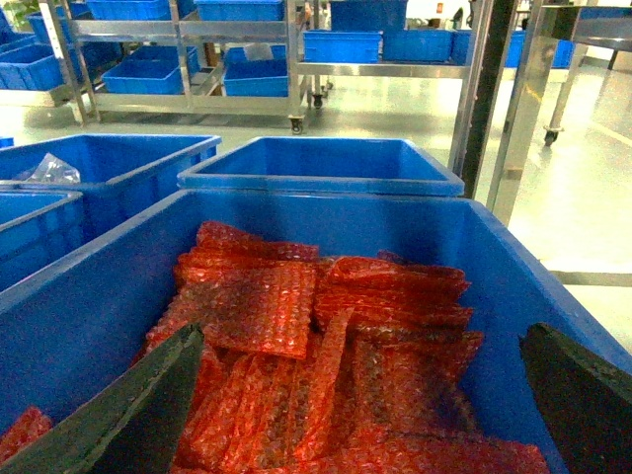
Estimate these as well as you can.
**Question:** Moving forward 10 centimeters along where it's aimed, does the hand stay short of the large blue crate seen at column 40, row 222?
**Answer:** Yes

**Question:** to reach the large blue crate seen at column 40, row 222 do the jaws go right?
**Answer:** No

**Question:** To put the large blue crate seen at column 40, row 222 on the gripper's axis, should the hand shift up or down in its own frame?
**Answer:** Down

